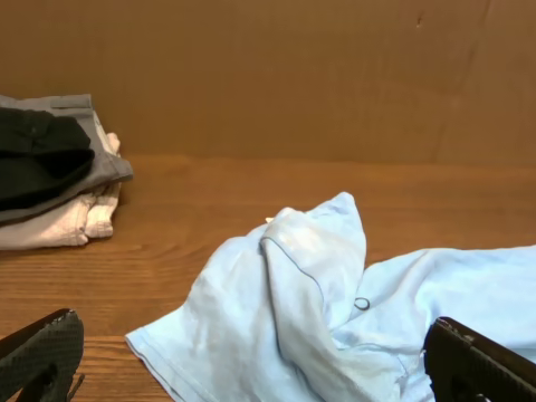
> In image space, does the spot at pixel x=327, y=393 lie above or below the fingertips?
Below.
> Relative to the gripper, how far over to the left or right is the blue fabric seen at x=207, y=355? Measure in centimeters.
Left 4 centimeters.
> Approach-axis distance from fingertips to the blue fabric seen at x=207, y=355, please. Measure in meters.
0.12 meters.
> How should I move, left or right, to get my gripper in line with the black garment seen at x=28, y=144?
Left.
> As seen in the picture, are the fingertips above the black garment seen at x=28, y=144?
No.
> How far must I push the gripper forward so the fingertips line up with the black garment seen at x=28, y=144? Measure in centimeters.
29 centimeters.
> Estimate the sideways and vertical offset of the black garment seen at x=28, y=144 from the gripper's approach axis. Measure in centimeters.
Left 24 centimeters / down 4 centimeters.
